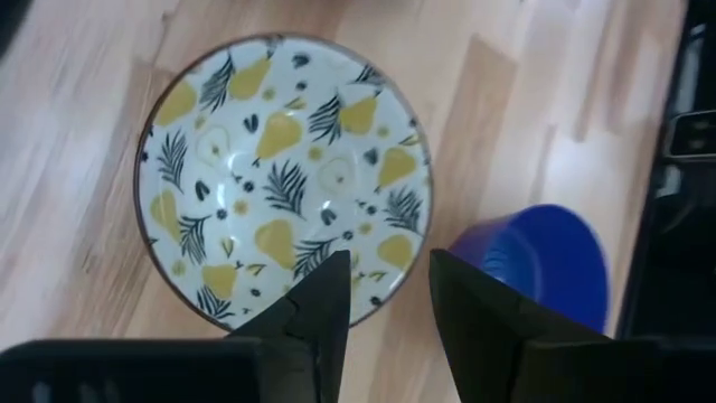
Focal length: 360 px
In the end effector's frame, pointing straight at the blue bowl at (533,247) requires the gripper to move down.
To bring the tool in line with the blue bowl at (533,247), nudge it right.
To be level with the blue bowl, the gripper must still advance 15 cm.
